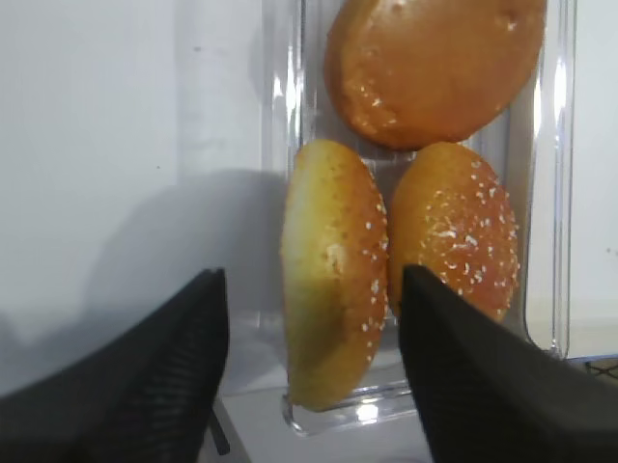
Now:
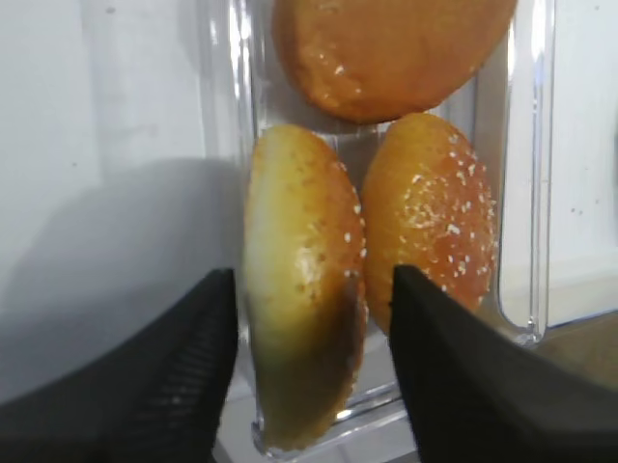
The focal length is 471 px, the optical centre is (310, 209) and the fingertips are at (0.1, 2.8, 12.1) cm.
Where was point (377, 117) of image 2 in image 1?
[410, 145]
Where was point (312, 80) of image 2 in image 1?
[353, 109]
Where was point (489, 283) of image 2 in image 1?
[510, 300]
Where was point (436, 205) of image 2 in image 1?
[456, 218]
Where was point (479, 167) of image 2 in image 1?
[501, 192]
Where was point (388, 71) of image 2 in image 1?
[420, 105]
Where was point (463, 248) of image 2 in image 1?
[479, 258]
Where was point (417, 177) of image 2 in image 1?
[439, 192]
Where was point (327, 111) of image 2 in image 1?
[366, 136]
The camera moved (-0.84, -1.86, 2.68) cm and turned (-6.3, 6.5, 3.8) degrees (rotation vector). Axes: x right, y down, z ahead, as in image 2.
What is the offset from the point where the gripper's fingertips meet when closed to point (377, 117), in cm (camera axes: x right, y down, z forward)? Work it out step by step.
Match in image 1: (410, 145)
Lens distortion: small
Corrected for the turn = (410, 145) rotated by (6.3, -6.5, -3.8) degrees = (351, 88)
Shift in y = 88 - 117 = -29 px
Pixels from centre = 88 - 209 = -121 px
Depth = (focal length × move down - pixels from centre × move ahead) / shift = (471 × (-1.86) - (-121) × 2.68) / (-29) = (-876.06 - (-324.28)) / (-29) = -551.78 / (-29) = 19.0 cm
Right of the camera = (x - centre x) × depth / focal length = (377 - 310) × 19.0 / 471 = 2.7 cm
Down from the camera = (y - centre y) × depth / focal length = (117 - 209) × 19.0 / 471 = -3.7 cm
Offset = (right, down, depth) - fingertips = (2.7, -3.7, 19.0) - (0.1, 2.8, 12.1) = (2.6, -6.5, 6.9) cm
Would closing now pinch that exact spot? no
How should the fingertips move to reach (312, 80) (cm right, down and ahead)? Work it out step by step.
Match in image 1: (353, 109)
Lens distortion: small
Corrected for the turn = (353, 109) rotated by (6.3, -6.5, -3.8) degrees = (291, 53)
Shift in y = 53 - 80 = -27 px
Pixels from centre = 53 - 209 = -156 px
Depth = (focal length × move down - pixels from centre × move ahead) / shift = (471 × (-1.86) - (-156) × 2.68) / (-27) = (-876.06 - (-418.08)) / (-27) = -457.98 / (-27) = 17.0 cm
Right of the camera = (x - centre x) × depth / focal length = (312 - 310) × 17.0 / 471 = 0.1 cm
Down from the camera = (y - centre y) × depth / focal length = (80 - 209) × 17.0 / 471 = -4.7 cm
Offset = (right, down, depth) - fingertips = (0.1, -4.7, 17.0) - (0.1, 2.8, 12.1) = (0.0, -7.5, 4.9) cm
Would closing now pinch that exact spot? no
